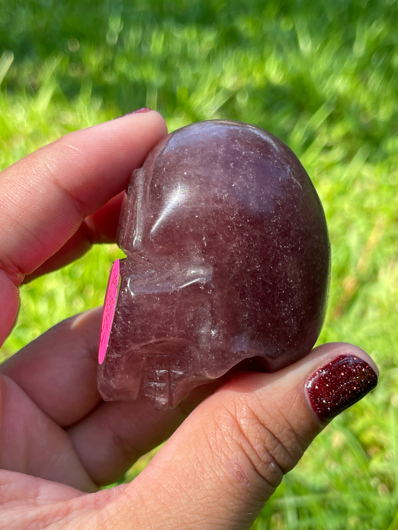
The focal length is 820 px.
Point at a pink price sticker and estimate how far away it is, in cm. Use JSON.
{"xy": [109, 309], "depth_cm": 16.9}
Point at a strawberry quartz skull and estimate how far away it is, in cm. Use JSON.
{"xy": [212, 264], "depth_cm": 15.6}
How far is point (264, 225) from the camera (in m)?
0.156
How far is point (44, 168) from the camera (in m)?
0.193
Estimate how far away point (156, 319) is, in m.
0.158
